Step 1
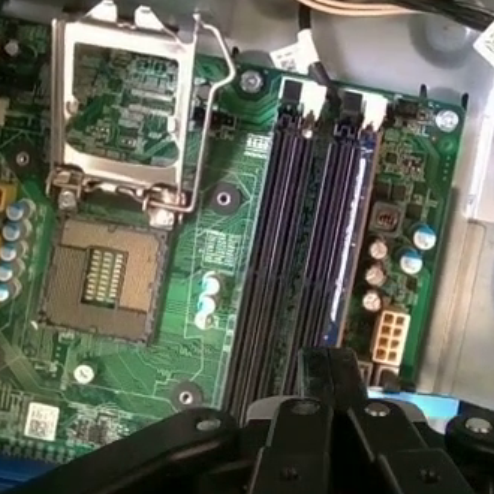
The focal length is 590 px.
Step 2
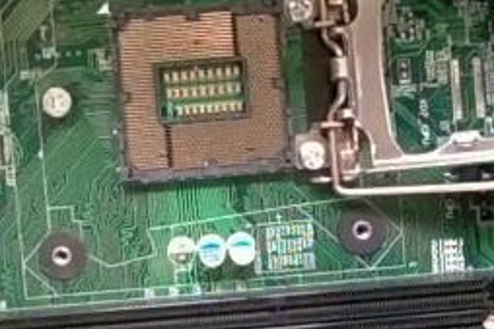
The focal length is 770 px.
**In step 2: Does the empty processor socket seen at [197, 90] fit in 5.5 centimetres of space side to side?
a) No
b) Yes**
b

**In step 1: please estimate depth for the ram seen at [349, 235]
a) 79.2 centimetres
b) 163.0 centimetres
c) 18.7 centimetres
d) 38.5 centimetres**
c

